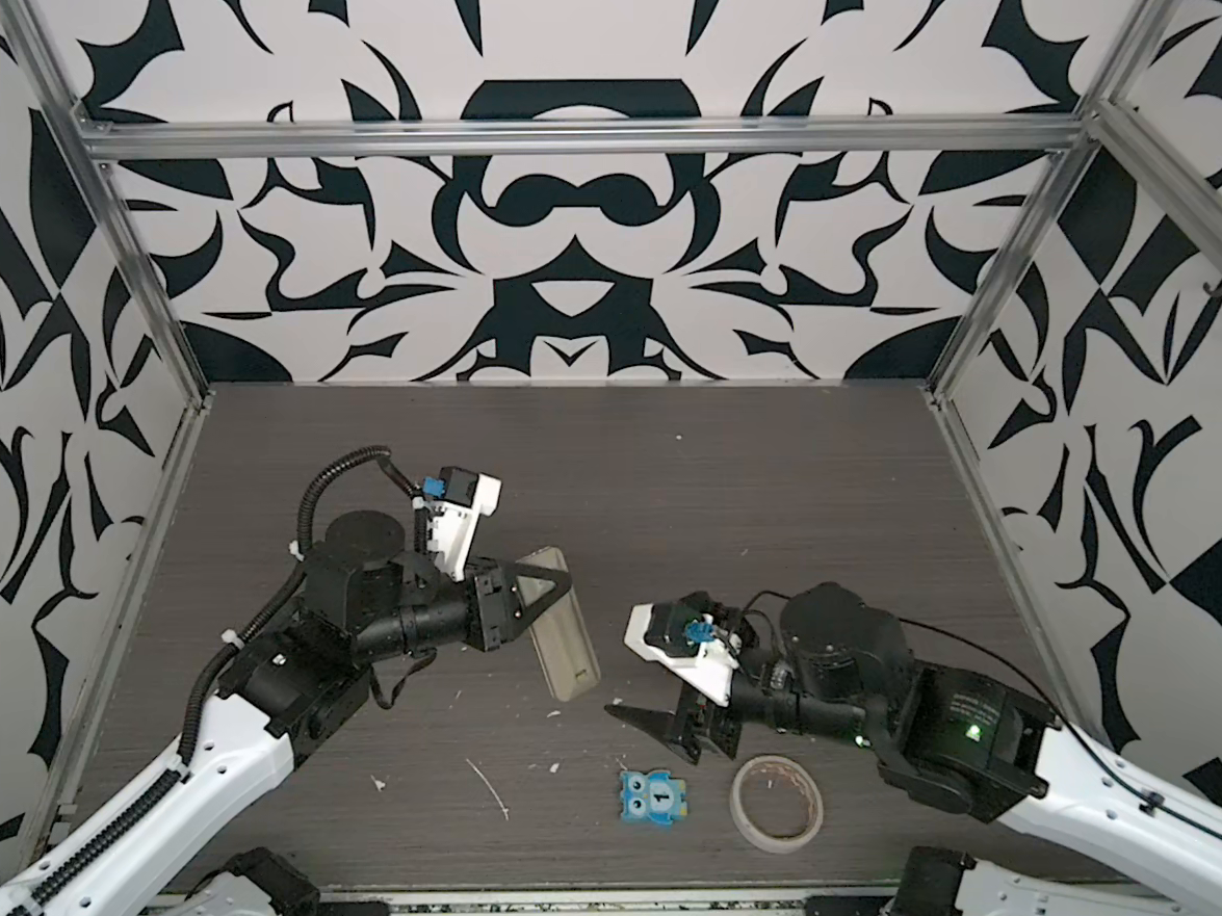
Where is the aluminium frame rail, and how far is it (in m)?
(68, 134), 0.923 m
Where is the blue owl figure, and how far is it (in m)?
(659, 795), 0.828 m
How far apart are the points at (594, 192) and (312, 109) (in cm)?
35.8
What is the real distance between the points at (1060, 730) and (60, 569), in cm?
100.3
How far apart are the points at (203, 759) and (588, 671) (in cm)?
32.6
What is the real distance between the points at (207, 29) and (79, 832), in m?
0.808
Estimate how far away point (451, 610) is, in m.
0.623
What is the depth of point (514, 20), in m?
0.861
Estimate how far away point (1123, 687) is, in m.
0.911
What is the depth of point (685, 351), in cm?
123.4
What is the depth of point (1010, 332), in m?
1.126
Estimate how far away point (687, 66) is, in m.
0.896
